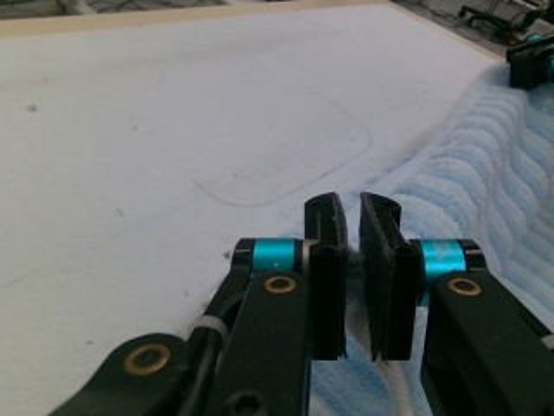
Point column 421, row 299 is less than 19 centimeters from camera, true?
Yes.
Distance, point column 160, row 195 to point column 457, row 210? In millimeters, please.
That's roughly 148 millimeters.
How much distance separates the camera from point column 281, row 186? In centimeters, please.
I'd estimate 22.5 centimeters.
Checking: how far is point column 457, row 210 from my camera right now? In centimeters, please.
Depth: 16.4 centimeters.
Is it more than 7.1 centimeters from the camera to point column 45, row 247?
Yes.
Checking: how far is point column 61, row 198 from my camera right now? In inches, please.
The camera is 7.5 inches from point column 61, row 198.
